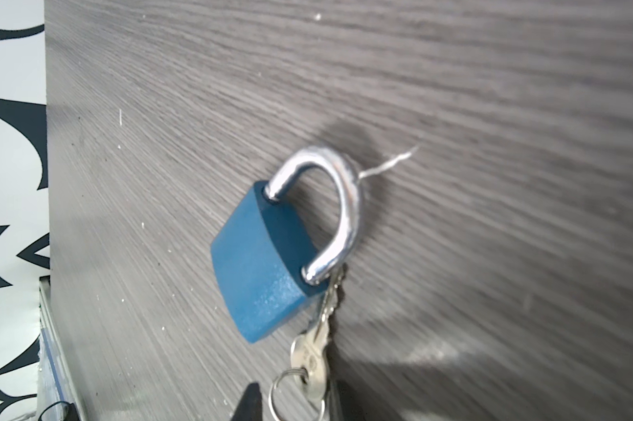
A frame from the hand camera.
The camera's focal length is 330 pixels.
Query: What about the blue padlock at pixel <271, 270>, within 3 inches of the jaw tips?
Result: Yes
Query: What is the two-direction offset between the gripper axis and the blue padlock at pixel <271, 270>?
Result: 0.3 inches left; 1.2 inches up
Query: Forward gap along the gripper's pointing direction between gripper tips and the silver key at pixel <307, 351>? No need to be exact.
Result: Approximately 1 centimetre
